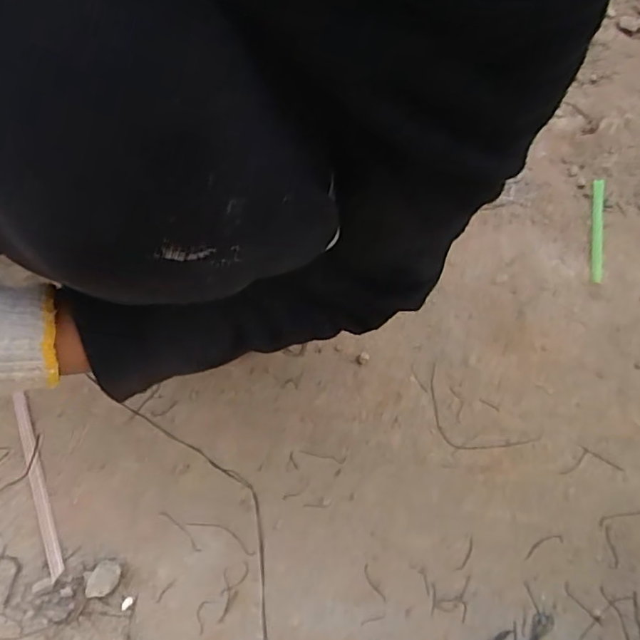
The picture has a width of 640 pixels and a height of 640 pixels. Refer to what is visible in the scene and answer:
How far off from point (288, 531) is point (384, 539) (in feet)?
0.228

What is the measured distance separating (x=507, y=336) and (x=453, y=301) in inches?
2.20

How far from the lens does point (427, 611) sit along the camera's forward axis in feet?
1.164

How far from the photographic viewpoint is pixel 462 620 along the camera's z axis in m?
0.349

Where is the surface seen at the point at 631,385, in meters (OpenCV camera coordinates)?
(0.251, 0.053, 0.425)

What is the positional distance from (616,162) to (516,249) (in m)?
0.162

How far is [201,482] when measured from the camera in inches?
15.83

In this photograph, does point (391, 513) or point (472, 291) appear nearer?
point (391, 513)

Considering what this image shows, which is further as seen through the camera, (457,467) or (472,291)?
(472,291)

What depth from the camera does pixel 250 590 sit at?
368 mm

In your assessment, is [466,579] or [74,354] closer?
[74,354]

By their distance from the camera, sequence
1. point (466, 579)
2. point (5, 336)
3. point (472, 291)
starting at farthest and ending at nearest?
point (472, 291) > point (466, 579) > point (5, 336)

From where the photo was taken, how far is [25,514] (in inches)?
15.89

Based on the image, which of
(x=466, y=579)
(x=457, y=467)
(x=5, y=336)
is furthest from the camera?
(x=457, y=467)

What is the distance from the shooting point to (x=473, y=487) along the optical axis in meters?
0.393

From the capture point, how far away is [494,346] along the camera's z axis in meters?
0.445

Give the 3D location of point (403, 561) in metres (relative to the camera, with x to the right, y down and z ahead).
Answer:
(0.058, 0.169, 0.371)

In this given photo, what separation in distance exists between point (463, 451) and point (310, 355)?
5.71 inches

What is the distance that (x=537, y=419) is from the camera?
41.3 centimetres

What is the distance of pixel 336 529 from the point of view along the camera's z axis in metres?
0.384

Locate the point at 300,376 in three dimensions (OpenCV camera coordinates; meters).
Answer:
(-0.016, 0.047, 0.443)

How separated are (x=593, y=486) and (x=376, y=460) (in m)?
0.157

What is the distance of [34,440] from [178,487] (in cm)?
12.7
